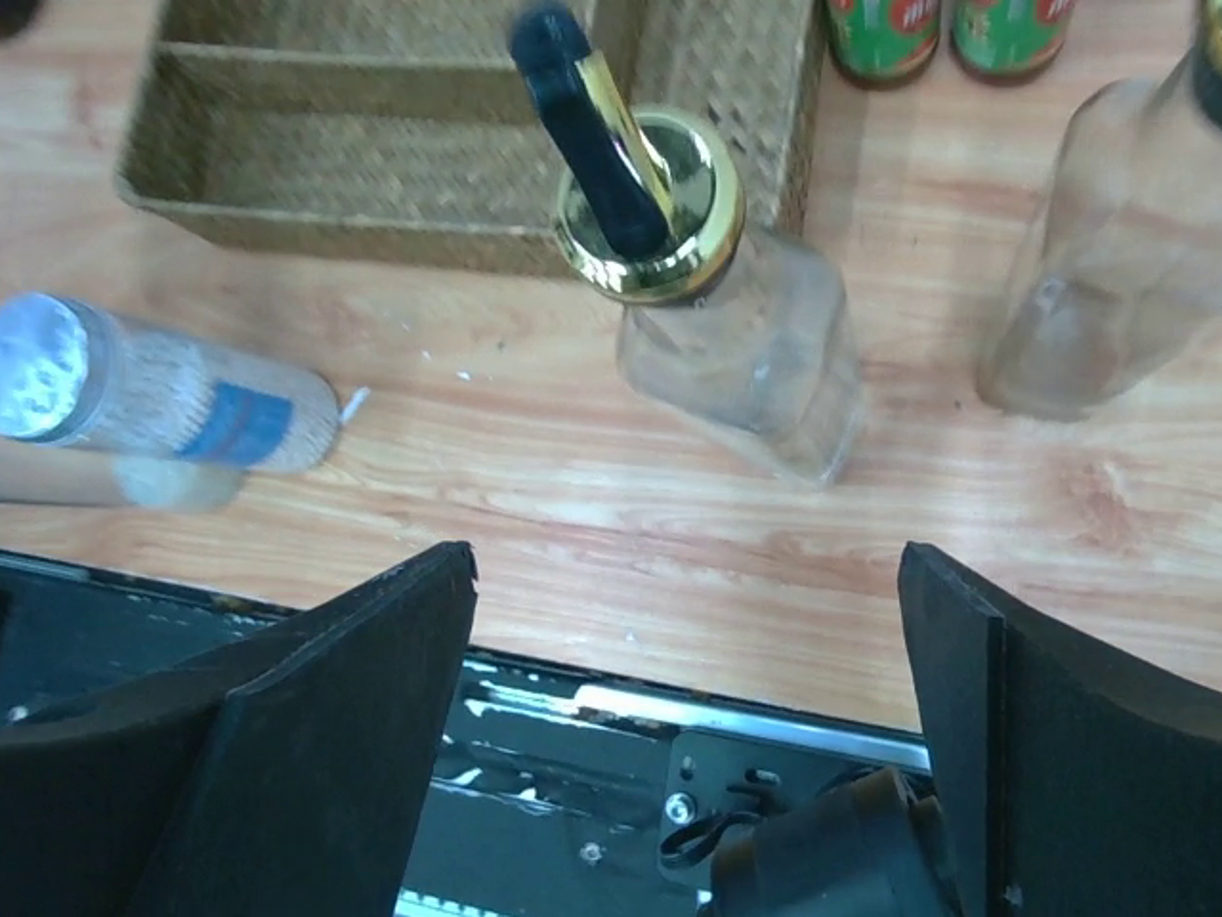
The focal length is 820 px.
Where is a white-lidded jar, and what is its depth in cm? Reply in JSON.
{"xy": [90, 381], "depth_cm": 30.9}
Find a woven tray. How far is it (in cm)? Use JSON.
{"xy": [338, 138], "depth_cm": 47.2}
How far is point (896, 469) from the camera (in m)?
0.385
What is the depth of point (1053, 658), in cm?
9.0
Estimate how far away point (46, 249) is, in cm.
50.8
